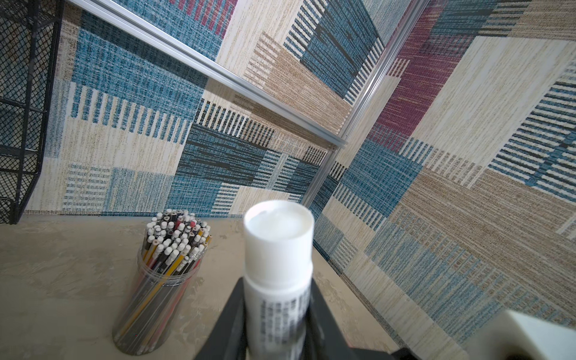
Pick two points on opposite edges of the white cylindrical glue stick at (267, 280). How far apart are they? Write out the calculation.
Actual size ≈ 2.3 cm
Edges: (244, 280), (310, 280)
Size in pixels = 310 - 244 = 66 px
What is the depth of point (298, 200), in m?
0.905
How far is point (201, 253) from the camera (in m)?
0.270
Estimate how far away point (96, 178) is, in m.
0.437
